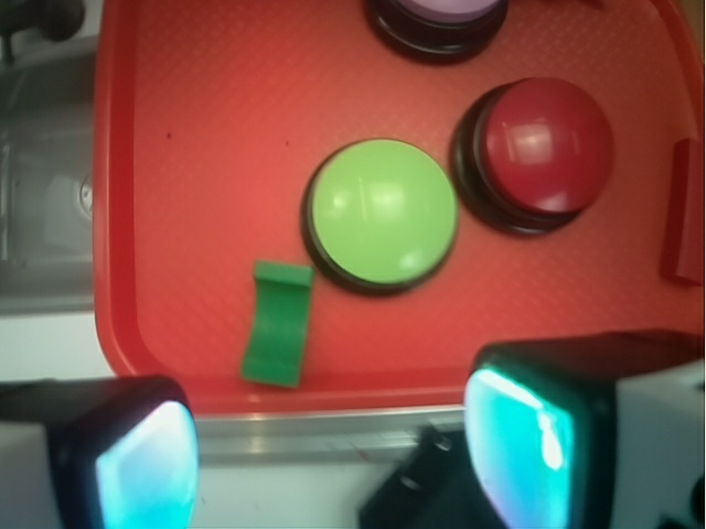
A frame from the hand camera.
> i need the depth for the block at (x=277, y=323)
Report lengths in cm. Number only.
20.6
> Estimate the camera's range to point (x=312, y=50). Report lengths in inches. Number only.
9.1
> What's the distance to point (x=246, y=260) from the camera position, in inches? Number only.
8.9
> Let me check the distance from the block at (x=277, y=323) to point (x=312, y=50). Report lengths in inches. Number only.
7.0
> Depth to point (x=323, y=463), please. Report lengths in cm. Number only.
21.2
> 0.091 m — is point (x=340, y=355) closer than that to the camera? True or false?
False.
